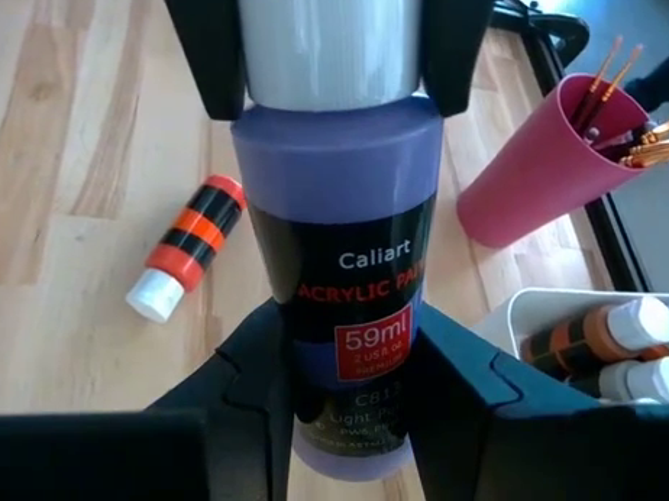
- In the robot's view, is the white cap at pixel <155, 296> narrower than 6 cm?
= yep
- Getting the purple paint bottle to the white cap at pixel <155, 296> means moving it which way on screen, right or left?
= left
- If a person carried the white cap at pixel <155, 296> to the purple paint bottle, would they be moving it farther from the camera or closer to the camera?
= closer
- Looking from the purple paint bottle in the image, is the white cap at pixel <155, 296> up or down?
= down
